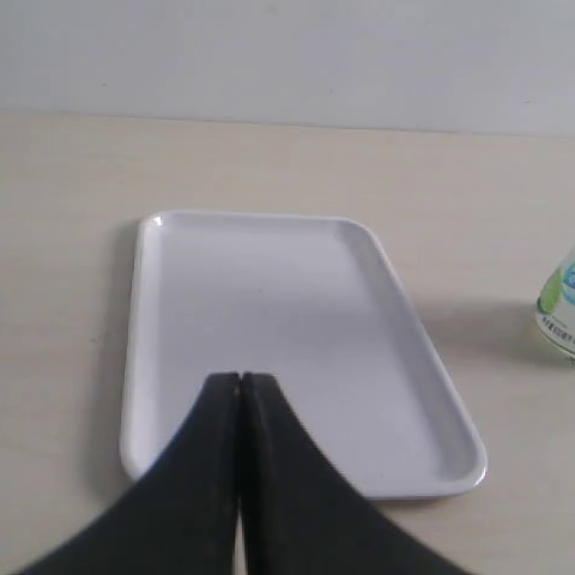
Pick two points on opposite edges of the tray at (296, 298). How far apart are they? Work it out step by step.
Physical size ≈ 19.8 cm
Edges: (129, 338), (441, 365)
Apparent size = √((441 - 129)² + (365 - 338)²) = 313 px
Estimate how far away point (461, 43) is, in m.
0.67
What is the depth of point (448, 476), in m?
0.32
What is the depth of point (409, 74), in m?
0.68
